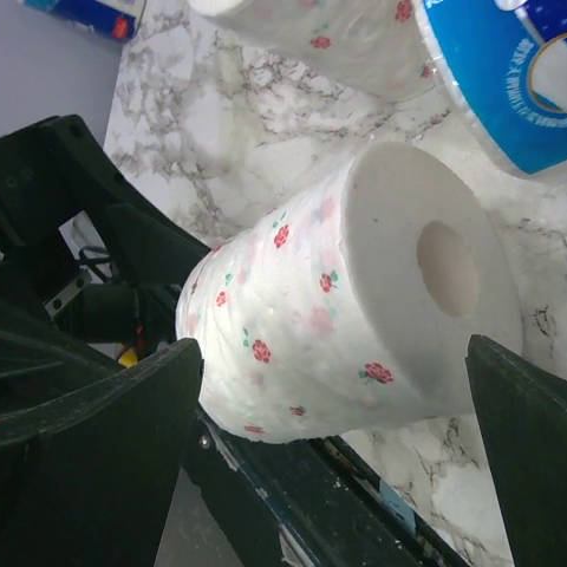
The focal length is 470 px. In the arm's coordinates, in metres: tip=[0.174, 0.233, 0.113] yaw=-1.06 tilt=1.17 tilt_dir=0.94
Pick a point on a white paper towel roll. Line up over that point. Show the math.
White paper towel roll: pixel (333, 318)
Where the gripper would land: (332, 347)
Error right in the picture: about 0.010 m
Error up in the picture: about 0.008 m
Picture right, in the arm's axes = (cos(yaw), sin(yaw)) = (cos(-1.06), sin(-1.06)) = (0.489, -0.872)
Picture up, in the arm's axes = (-sin(yaw), cos(yaw)) = (0.872, 0.489)
Move = error right * picture right + error up * picture up = 0.010 * (0.489, -0.872) + 0.008 * (0.872, 0.489) = (0.012, -0.005) m
New position = tip + move = (0.174, 0.233) + (0.012, -0.005) = (0.186, 0.228) m
Length of the move = sqrt(0.012^2 + (-0.005)^2) = 0.013 m
Lined up before the move (within 0.02 m)? 0.013 < 0.02, so yes
